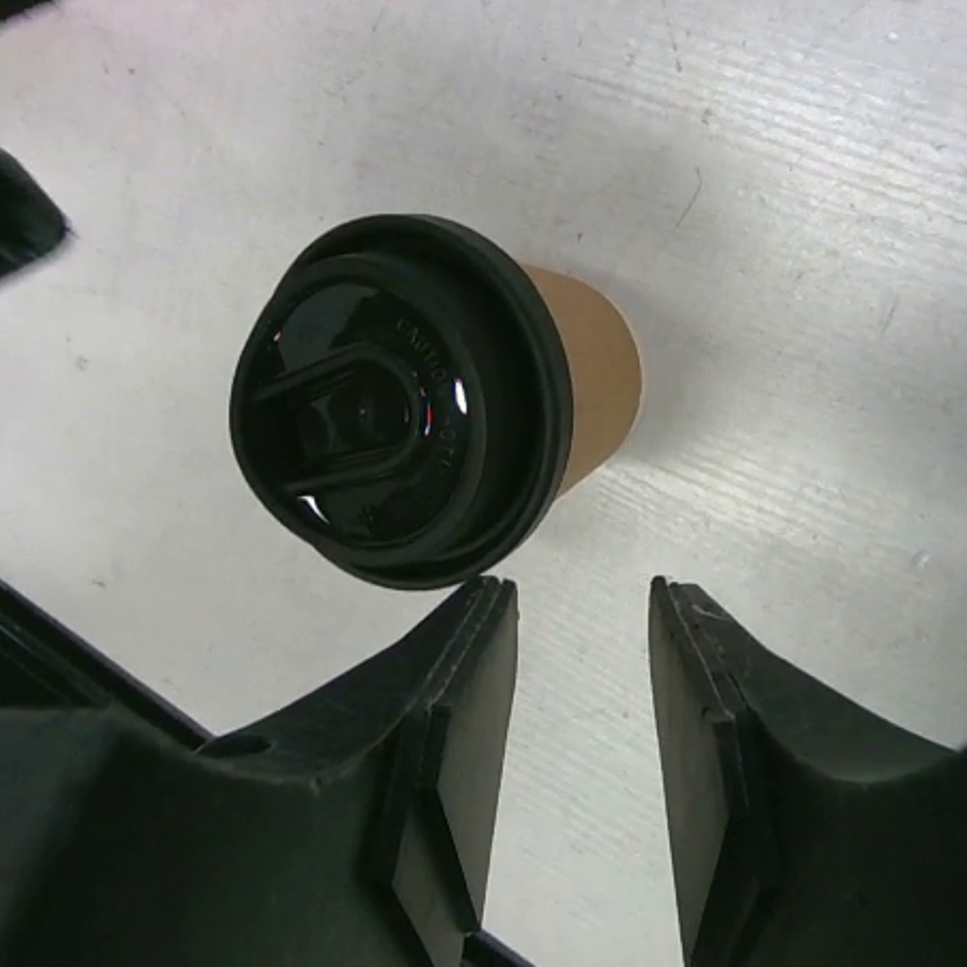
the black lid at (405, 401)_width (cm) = 8.0
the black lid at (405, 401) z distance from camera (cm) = 18.3
